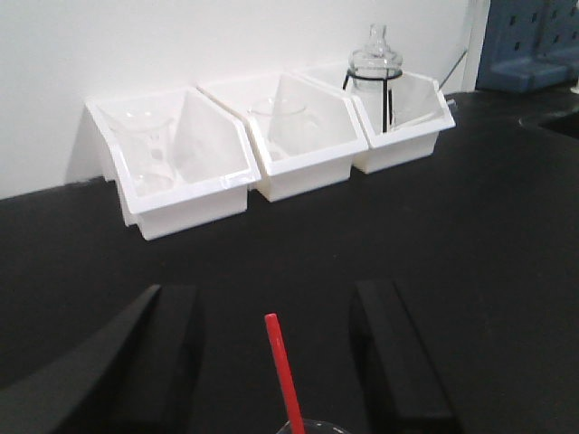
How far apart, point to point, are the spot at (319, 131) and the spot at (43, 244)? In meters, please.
Straight line: 0.381 meters.
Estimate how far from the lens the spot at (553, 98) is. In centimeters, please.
91.5 centimeters or so.
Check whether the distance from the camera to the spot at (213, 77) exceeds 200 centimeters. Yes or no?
no
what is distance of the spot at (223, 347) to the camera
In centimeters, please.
That's 37.7 centimeters.
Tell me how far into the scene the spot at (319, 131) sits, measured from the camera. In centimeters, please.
It's roughly 64.0 centimeters from the lens.
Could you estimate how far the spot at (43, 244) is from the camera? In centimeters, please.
Around 51.4 centimeters.
